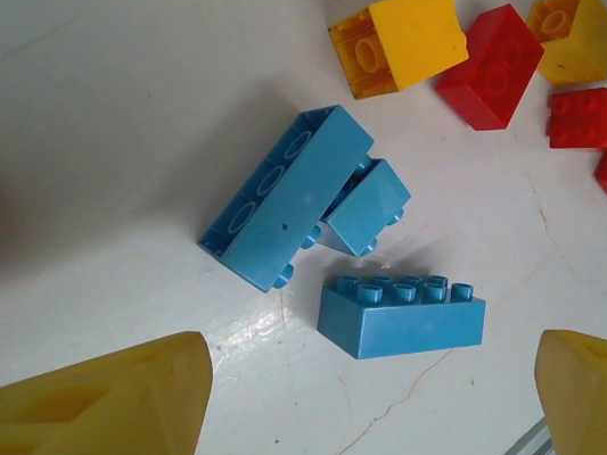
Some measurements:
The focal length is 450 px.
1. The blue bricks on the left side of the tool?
no
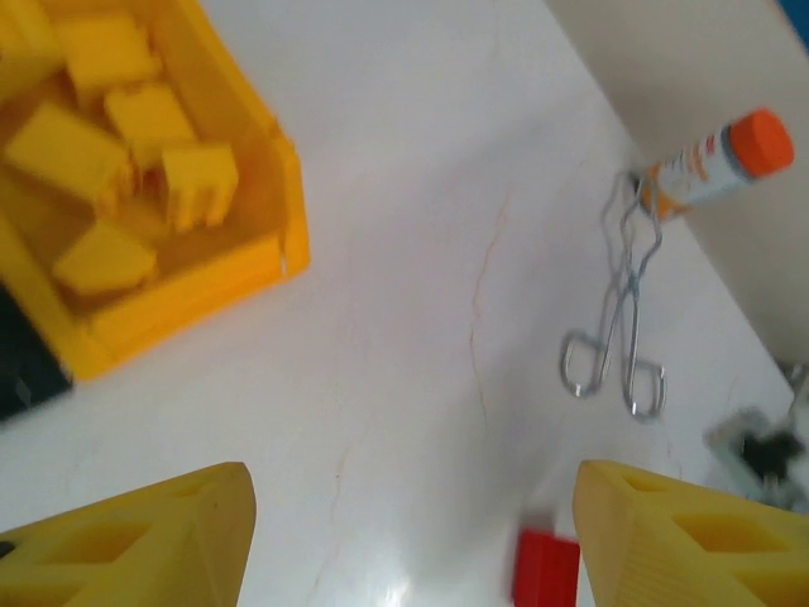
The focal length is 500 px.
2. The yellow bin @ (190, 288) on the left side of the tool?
yes
